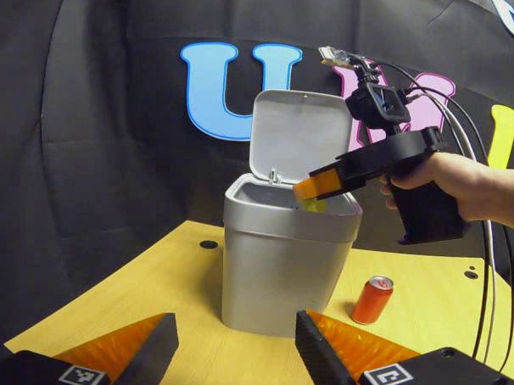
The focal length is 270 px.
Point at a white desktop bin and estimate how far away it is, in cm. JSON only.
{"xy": [288, 241], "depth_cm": 37.1}
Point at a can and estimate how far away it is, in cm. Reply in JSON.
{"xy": [375, 296], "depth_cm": 44.5}
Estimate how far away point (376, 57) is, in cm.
57.8
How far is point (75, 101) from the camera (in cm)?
66.7
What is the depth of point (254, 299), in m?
0.422
